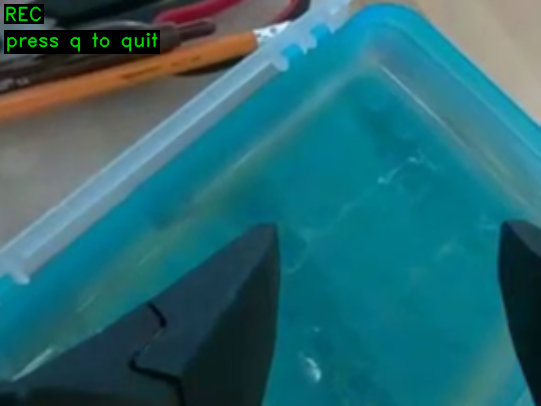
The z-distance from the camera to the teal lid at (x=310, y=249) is 0.22 m.
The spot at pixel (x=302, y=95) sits 0.23 m from the camera.
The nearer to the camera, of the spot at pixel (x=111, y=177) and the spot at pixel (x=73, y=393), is the spot at pixel (x=73, y=393).
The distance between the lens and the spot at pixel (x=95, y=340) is 0.07 m.
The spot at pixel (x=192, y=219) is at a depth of 0.22 m.
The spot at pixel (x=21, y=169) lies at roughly 0.21 m from the camera.
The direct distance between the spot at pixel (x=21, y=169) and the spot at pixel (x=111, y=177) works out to 0.05 m.
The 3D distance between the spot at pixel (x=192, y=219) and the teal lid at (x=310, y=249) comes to 0.04 m.
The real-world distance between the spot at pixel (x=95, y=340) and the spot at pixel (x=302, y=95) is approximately 0.17 m.
